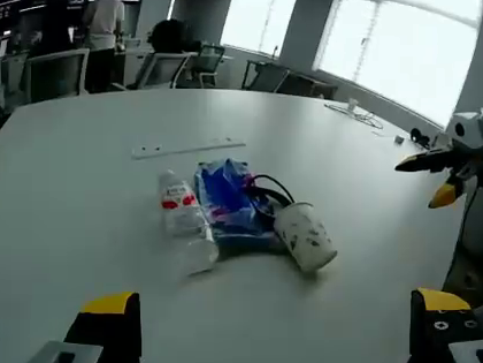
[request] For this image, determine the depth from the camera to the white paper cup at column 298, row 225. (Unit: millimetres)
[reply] Looks like 321mm.
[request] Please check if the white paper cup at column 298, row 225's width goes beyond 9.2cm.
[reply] no
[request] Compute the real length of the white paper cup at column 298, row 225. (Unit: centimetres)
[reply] around 9.4cm
